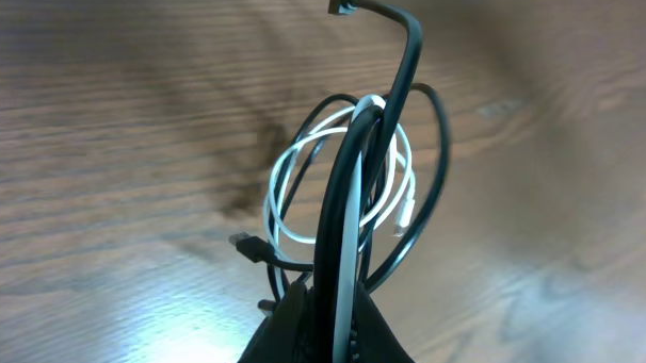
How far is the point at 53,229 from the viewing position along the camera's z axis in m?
0.20

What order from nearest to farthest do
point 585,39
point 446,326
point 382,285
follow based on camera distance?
1. point 382,285
2. point 446,326
3. point 585,39

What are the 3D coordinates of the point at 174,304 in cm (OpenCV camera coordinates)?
(-10.0, 8.3, 23.3)

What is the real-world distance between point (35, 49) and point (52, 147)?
0.06m

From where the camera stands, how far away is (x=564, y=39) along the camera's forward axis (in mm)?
471

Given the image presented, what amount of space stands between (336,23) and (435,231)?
0.22m

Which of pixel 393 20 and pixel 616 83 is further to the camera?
pixel 616 83

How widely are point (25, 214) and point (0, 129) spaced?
4.9cm

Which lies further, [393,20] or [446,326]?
[446,326]

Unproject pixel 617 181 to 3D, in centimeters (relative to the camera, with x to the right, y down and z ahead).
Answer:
(46.9, 0.0, 53.8)

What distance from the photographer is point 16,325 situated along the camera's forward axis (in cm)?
19.4

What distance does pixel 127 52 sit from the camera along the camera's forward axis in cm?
22.2

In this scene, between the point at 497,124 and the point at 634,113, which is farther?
the point at 634,113

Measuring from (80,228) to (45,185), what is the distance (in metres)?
0.03

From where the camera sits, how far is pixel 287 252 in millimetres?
273

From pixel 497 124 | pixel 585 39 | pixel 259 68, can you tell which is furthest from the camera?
pixel 585 39

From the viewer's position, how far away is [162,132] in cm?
23.1

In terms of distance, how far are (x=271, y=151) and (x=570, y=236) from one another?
1.452 feet

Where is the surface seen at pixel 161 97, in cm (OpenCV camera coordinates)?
(-10.8, -5.6, 23.1)

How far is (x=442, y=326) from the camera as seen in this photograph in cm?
35.0

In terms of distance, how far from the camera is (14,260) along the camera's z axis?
0.19 meters

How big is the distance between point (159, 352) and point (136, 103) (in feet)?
0.54

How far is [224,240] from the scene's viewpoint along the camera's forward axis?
0.25 metres
